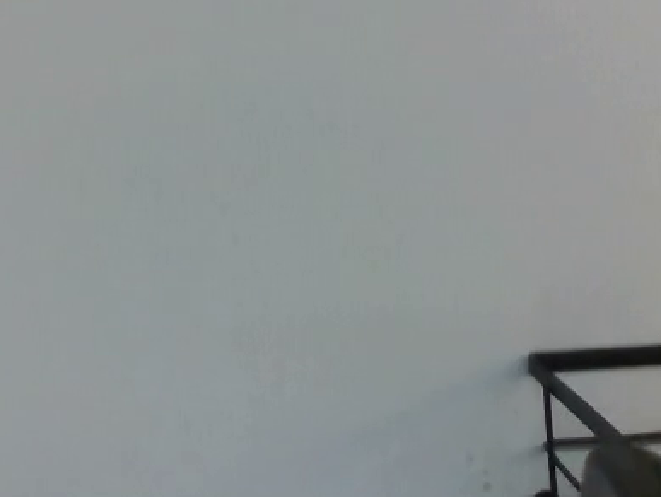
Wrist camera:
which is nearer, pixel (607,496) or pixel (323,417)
It looks like pixel (607,496) is nearer.
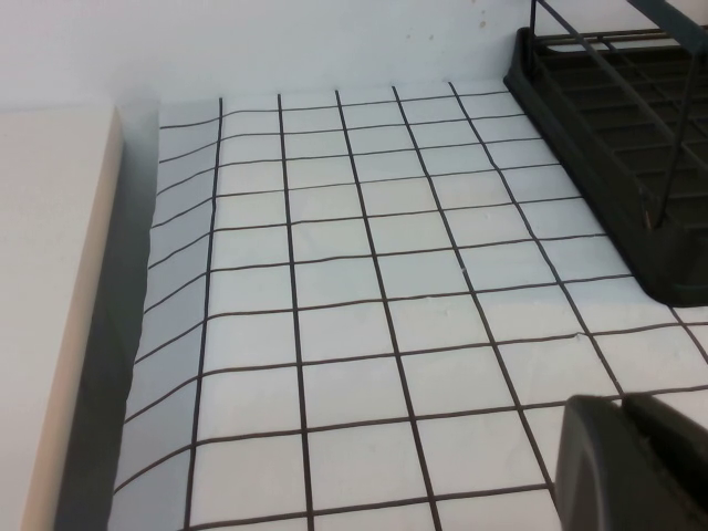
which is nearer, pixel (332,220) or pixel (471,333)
It looks like pixel (471,333) is nearer.
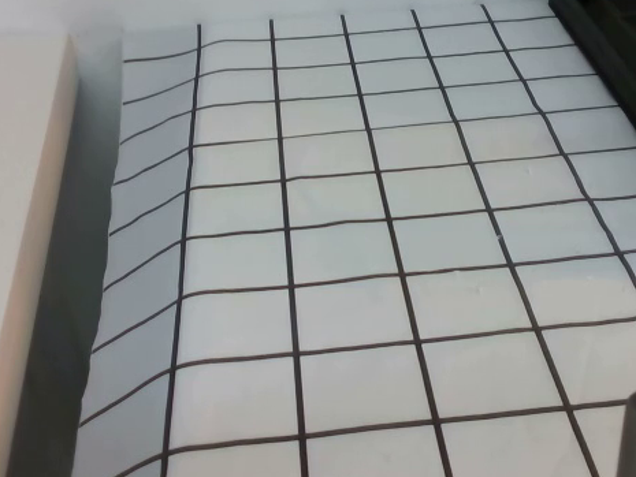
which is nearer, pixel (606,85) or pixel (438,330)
It looks like pixel (438,330) is nearer.
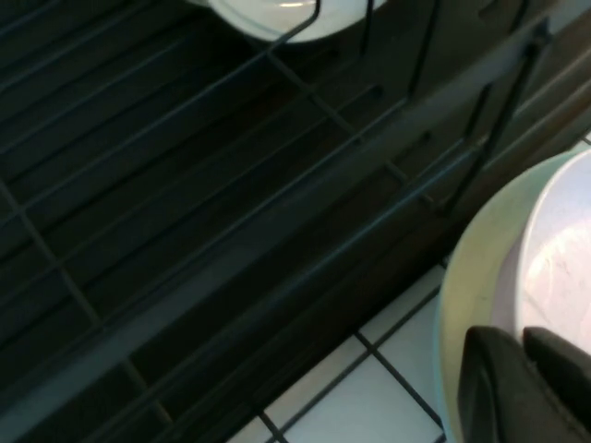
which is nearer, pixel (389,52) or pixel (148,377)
It looks like pixel (148,377) is nearer.
